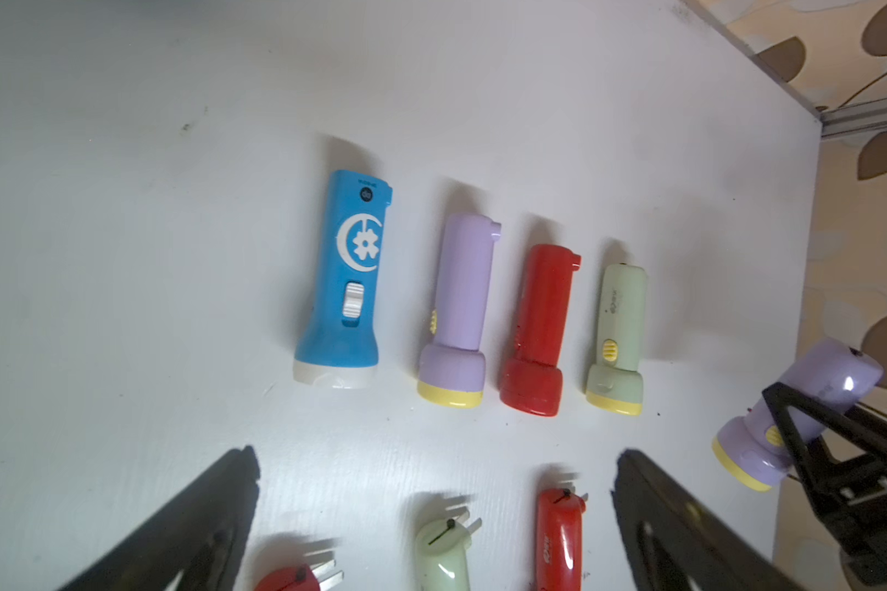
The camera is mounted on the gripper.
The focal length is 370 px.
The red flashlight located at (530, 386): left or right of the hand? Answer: right
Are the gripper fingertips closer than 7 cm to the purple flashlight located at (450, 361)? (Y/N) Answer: N.
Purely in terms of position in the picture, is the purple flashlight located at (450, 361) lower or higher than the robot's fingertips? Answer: Higher.
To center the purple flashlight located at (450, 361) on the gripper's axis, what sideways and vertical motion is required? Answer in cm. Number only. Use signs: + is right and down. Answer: 0.9, 7.3
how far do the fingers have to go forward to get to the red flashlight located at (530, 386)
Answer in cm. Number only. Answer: 14.1
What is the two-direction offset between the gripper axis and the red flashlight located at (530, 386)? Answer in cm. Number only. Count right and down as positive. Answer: 7.0, 11.1
